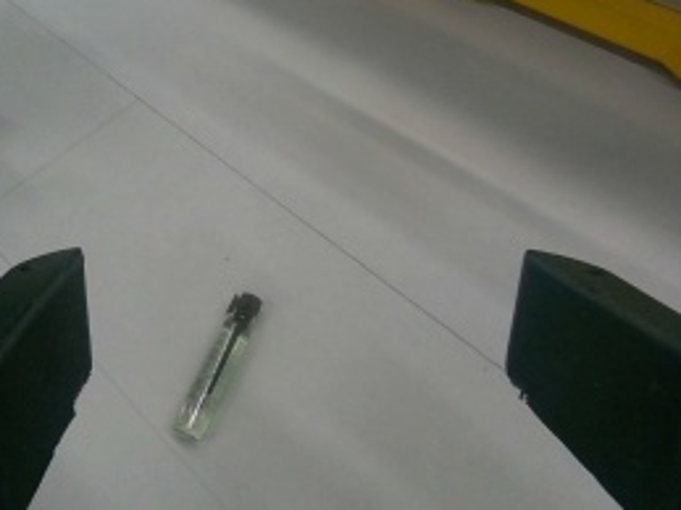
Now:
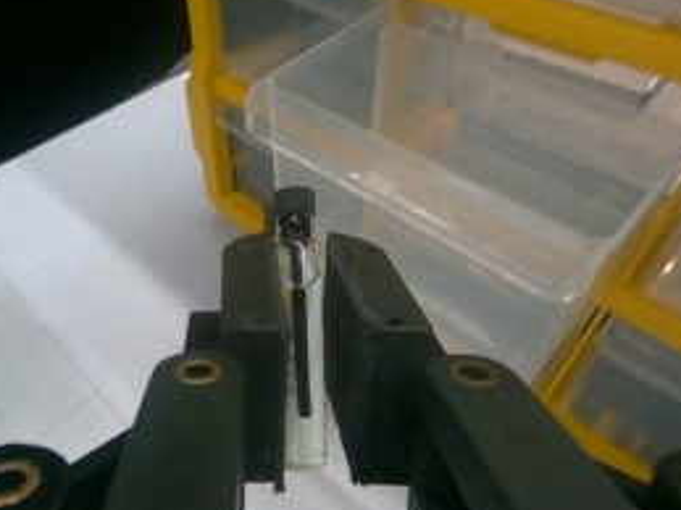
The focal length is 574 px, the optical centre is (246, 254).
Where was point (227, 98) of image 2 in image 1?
out of view
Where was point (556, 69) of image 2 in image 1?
out of view
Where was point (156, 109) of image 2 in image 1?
out of view
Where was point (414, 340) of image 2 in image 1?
on the gripper
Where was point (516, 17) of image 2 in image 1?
out of view
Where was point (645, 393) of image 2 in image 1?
out of view
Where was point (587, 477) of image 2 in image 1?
on the gripper
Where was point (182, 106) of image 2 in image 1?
out of view
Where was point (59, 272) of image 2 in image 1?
out of view
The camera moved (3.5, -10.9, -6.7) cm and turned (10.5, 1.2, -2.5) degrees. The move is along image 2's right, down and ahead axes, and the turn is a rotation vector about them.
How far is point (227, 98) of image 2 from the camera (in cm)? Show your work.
Match in image 1: out of view, so can't triangulate
Depth ≈ 35.1 cm
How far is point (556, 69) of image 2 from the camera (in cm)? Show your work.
Match in image 1: out of view, so can't triangulate
Depth ≈ 20.4 cm
